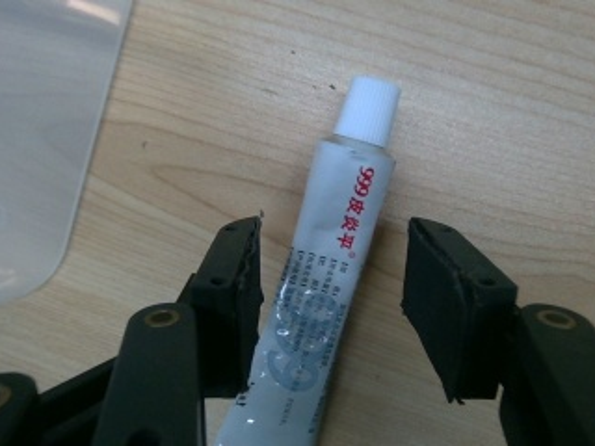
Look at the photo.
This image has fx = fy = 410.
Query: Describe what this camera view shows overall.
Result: A white tube with a ribbed cap, red lettering and smaller dark print lies on a light surface with a wood-grain pattern. Black gripper fingers sit on either side of it. Part of a translucent, pale object with a rounded corner shows at the upper left.
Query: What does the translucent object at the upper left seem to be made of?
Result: Clear or frosted plastic
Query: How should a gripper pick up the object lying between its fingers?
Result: Close gently across its sides, away from the cap, without squeezing hard enough to force out any contents.
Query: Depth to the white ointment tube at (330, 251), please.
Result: 10.4 cm.
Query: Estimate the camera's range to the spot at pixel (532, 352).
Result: 5.9 cm.
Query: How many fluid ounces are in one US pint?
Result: There are 16 US fluid ounces in one US pint.
